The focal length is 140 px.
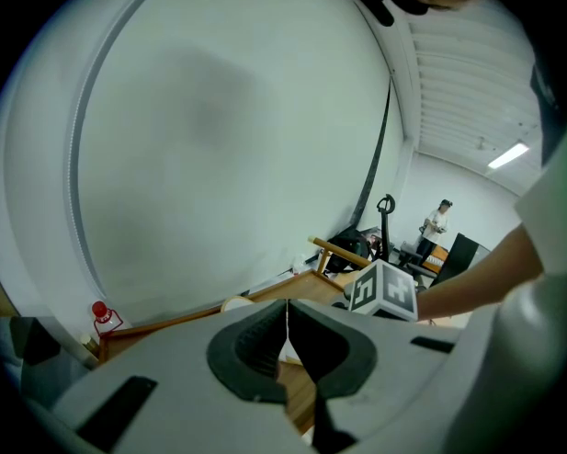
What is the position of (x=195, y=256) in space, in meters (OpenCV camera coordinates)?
(-0.257, 0.086, 0.360)

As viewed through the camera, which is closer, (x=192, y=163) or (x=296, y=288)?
(x=192, y=163)

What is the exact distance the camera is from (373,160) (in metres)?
1.218

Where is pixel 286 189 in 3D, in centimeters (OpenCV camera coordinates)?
(1.1, -14.9, 54.4)

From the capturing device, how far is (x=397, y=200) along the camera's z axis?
7.750ft

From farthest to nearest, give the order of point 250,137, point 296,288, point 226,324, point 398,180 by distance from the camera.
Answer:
point 398,180, point 296,288, point 250,137, point 226,324

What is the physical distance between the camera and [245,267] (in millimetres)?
523

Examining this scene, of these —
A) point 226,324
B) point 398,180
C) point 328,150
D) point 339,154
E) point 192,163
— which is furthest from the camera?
point 398,180

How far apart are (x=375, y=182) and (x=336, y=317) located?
1725 millimetres

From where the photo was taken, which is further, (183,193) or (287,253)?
(287,253)

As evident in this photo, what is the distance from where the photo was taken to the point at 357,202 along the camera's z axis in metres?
1.340

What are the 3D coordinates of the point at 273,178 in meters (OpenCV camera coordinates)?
(-0.036, -0.172, 0.477)

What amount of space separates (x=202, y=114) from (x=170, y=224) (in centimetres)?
27.7

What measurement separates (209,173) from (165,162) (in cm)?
11.0

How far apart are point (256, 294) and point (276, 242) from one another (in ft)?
0.936

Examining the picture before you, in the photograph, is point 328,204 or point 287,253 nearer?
point 287,253

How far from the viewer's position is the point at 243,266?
51.5 cm

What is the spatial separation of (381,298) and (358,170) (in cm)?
121.4

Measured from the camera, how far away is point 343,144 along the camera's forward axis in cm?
72.3

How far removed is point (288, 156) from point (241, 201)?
246mm

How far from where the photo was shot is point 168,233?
28.6cm

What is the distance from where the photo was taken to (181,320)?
22.2 centimetres

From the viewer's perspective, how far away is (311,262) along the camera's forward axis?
105.9 cm
